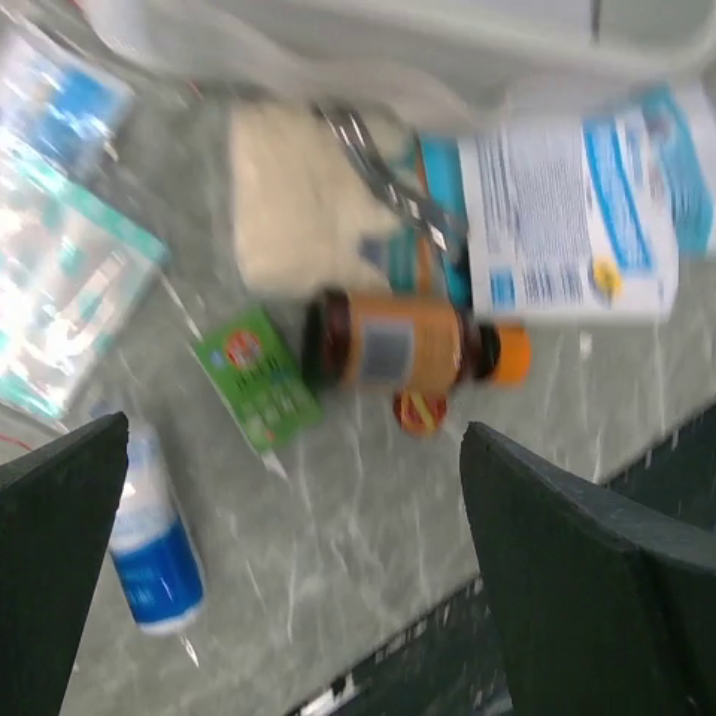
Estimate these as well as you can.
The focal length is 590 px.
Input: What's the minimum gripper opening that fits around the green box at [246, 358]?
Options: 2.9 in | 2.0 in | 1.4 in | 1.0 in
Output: 1.4 in
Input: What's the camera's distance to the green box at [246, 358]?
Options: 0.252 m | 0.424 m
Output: 0.252 m
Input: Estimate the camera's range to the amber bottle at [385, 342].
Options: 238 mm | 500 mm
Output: 238 mm
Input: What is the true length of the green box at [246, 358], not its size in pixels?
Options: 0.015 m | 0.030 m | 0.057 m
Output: 0.057 m
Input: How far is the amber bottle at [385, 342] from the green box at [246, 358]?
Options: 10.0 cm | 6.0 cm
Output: 6.0 cm
